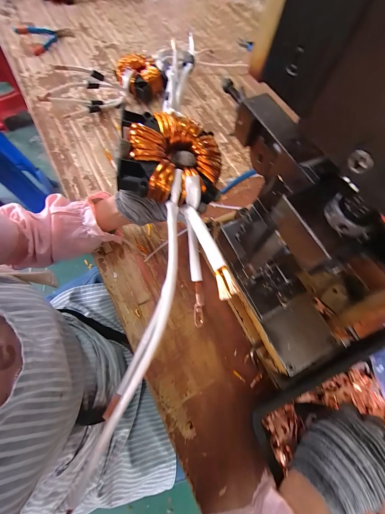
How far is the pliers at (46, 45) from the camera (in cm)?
65.5
